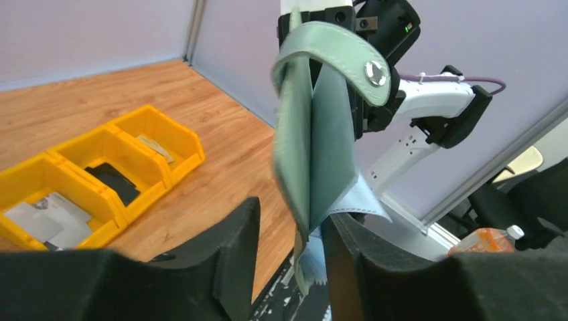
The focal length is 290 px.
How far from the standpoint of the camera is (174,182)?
607mm

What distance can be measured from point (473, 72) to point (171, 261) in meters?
0.84

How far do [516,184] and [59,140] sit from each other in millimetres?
2972

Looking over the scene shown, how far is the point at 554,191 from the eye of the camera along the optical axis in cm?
209.9

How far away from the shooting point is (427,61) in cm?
74.1

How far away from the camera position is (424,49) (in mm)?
732

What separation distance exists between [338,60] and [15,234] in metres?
0.50

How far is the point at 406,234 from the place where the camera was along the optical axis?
868 millimetres

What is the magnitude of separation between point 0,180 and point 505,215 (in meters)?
2.71

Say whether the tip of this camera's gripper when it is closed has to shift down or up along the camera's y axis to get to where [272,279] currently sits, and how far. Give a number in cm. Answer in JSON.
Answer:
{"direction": "down", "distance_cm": 21.6}

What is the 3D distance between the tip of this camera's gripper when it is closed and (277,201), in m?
0.59

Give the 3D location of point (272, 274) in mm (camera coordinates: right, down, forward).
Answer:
(-33, 227, 589)

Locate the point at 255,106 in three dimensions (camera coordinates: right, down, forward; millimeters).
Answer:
(-122, -207, 1055)

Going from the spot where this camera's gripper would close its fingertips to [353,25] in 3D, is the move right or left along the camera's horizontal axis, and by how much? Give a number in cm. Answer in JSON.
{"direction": "right", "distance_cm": 4.9}

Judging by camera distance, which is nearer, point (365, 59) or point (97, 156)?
point (365, 59)

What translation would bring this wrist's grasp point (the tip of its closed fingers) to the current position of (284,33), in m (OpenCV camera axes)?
(-0.003, -0.116, 0.067)

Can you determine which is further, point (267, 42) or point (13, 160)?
point (267, 42)

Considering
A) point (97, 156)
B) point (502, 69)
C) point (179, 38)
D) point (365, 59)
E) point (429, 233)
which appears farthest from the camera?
point (179, 38)

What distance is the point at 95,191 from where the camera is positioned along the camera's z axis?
470 mm

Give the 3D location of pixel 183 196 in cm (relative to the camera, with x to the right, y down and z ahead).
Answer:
(-23.1, 7.2, 63.1)

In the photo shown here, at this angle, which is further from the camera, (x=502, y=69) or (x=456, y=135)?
(x=502, y=69)

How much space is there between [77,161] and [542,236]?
2.59 m

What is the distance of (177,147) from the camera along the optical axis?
27.08 inches

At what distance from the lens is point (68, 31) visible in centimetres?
68.0

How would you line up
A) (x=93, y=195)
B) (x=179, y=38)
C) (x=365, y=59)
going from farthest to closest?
(x=179, y=38) → (x=93, y=195) → (x=365, y=59)

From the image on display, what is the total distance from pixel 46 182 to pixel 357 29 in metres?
0.58

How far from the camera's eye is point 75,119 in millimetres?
651
